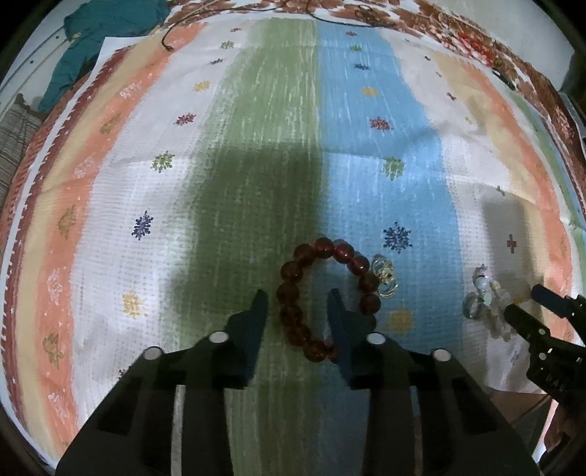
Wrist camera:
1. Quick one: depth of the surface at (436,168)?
Looking through the camera, the surface at (436,168) is about 6.6 inches away.
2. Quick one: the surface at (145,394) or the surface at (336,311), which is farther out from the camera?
Comparing how far the surface at (336,311) and the surface at (145,394) are from the camera, the farther is the surface at (336,311).
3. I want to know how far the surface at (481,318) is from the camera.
From where the picture was taken, the surface at (481,318) is about 5.2 inches away.
